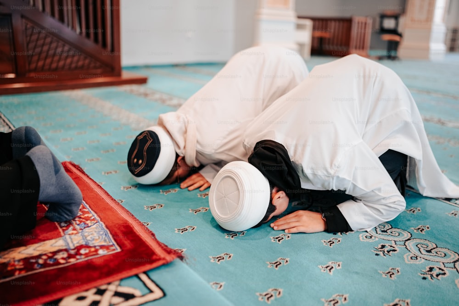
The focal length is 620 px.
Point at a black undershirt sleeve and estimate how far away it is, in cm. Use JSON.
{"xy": [335, 220], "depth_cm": 174.1}
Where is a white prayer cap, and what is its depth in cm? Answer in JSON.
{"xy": [239, 197], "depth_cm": 163.6}
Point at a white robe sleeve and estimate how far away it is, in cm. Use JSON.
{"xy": [366, 189], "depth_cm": 167.8}
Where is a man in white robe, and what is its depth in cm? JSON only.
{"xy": [215, 119], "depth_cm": 197.4}
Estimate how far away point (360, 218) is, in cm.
173.8
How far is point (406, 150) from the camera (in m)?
1.796
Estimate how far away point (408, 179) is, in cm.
196.9
